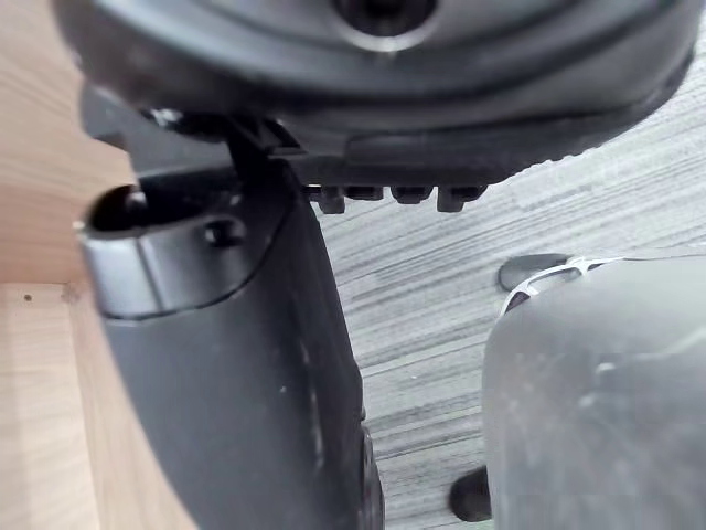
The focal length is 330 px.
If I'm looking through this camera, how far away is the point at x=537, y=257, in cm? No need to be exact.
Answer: 56 centimetres
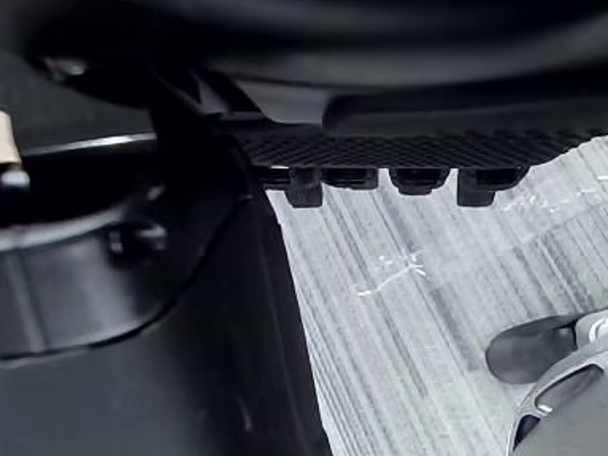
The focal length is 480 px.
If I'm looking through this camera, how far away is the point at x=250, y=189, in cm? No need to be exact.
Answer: 7 centimetres
